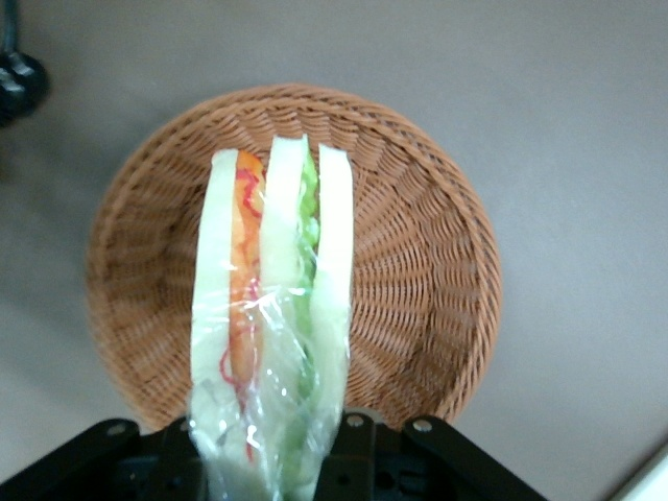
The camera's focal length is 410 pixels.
1. Estimate the distance between the camera and the sandwich located at column 273, row 302. Roughly is fine.
Estimated at 0.13 m.
2. For the spot at pixel column 236, row 374 and the round reddish-brown wicker basket located at column 418, row 260, which is farther from the camera?
The round reddish-brown wicker basket located at column 418, row 260 is the more distant one.
3. From the viewpoint of this shot, is the spot at pixel column 133, row 347 under 0.4 m away?
yes
